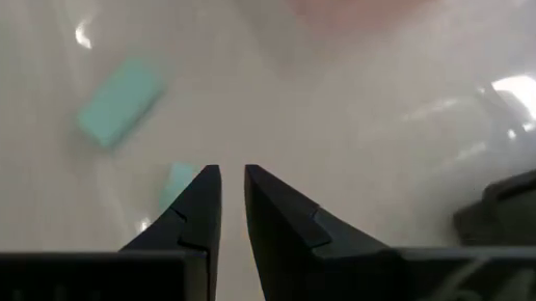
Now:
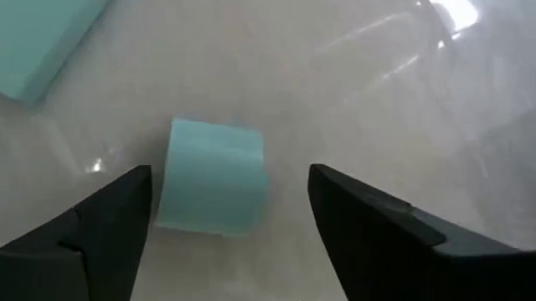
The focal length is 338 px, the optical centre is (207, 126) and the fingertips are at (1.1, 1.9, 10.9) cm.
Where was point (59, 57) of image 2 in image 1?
[127, 126]
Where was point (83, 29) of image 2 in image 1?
[139, 114]
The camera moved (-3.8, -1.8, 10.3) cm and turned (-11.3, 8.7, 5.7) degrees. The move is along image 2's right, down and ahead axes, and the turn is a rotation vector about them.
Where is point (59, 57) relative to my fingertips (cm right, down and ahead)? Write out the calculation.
In image 1: (127, 126)
Lens distortion: small, but the point shifts too little to triangulate reliably
Depth ≈ 11.1 cm
Right of the camera = (x - centre x) * depth / focal length = (59 - 207) * 11.1 / 338 = -4.9 cm
Down from the camera = (y - centre y) * depth / focal length = (57 - 126) * 11.1 / 338 = -2.3 cm
From the fingertips = (right, down, depth) - fingertips = (-4.9, -2.3, 11.1) - (1.1, 1.9, 10.9) = (-6.0, -4.2, 0.2) cm
Between the fingers? no
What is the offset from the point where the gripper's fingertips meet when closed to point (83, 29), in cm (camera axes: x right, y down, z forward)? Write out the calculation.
In image 1: (139, 114)
Lens distortion: small, but the point shifts too little to triangulate reliably
Depth ≈ 11.4 cm
Right of the camera = (x - centre x) * depth / focal length = (83 - 207) * 11.4 / 338 = -4.2 cm
Down from the camera = (y - centre y) * depth / focal length = (29 - 126) * 11.4 / 338 = -3.3 cm
From the fingertips = (right, down, depth) - fingertips = (-4.2, -3.3, 11.4) - (1.1, 1.9, 10.9) = (-5.3, -5.2, 0.5) cm
Between the fingers? no
